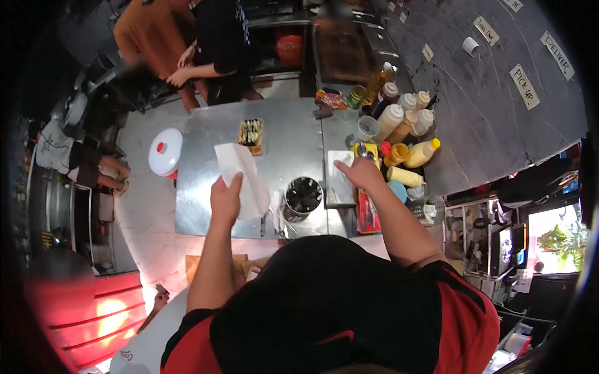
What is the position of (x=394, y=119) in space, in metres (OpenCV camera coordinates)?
(0.313, -0.274, 0.621)

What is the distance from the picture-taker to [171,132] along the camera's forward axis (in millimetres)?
718

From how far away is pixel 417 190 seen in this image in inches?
30.41

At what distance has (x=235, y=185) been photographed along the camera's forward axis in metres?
0.435

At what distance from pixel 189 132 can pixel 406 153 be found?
37.58 inches

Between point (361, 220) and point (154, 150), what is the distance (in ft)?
3.233

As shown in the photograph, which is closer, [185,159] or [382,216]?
[382,216]

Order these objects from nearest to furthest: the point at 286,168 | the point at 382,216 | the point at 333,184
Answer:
the point at 382,216, the point at 333,184, the point at 286,168

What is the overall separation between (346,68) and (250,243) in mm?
1307

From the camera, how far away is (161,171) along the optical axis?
0.736m

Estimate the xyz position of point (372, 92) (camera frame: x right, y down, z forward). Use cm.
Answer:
(27.3, -44.3, 72.7)

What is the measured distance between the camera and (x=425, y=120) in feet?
1.941

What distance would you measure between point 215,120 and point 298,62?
0.994 metres

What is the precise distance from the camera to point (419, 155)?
0.662m

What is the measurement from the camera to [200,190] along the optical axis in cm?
71.9

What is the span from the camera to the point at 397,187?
67.5 centimetres

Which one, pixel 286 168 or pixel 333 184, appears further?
pixel 286 168

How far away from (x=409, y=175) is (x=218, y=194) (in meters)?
0.708

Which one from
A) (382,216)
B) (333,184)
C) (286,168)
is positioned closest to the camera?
(382,216)

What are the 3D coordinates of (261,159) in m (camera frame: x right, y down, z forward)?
(-0.205, -0.141, 0.783)

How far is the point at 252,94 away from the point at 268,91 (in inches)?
19.67

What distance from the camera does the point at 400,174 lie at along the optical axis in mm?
734
